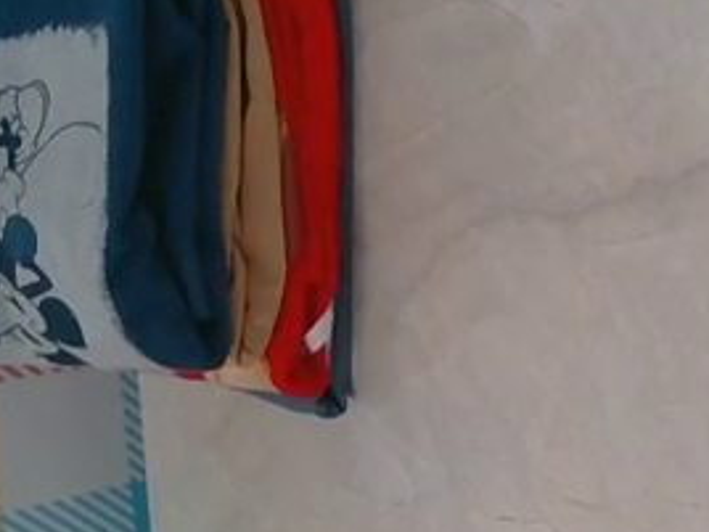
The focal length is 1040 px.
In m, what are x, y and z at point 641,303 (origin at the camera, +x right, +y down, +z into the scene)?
(0.096, 0.012, 0.337)

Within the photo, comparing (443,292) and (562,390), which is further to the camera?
(443,292)

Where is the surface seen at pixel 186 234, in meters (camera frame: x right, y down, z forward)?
(-0.063, -0.011, 0.414)

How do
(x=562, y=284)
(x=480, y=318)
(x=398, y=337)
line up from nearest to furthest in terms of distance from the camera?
(x=562, y=284) < (x=480, y=318) < (x=398, y=337)

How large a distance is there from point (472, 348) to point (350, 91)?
0.416ft

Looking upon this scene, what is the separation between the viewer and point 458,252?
412mm

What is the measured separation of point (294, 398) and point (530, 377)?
0.12 metres

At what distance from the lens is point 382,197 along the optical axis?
45.0 centimetres

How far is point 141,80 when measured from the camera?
0.40m

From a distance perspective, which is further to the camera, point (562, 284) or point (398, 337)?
point (398, 337)

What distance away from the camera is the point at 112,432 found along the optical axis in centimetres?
74.3

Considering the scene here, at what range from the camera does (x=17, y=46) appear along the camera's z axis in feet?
1.48

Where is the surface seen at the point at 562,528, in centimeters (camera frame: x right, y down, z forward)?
(7.8, 9.9, 37.9)

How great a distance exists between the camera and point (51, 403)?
71.7 cm

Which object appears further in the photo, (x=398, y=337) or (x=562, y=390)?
(x=398, y=337)

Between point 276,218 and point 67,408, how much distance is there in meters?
0.34

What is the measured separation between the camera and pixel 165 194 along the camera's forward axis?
0.41 meters

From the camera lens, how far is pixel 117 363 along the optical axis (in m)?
0.44

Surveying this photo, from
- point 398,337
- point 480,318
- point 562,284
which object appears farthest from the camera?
point 398,337

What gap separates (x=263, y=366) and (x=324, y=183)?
82 millimetres

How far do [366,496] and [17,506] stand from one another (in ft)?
1.05

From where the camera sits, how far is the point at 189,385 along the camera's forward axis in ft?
2.06

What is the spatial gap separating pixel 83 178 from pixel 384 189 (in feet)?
0.39
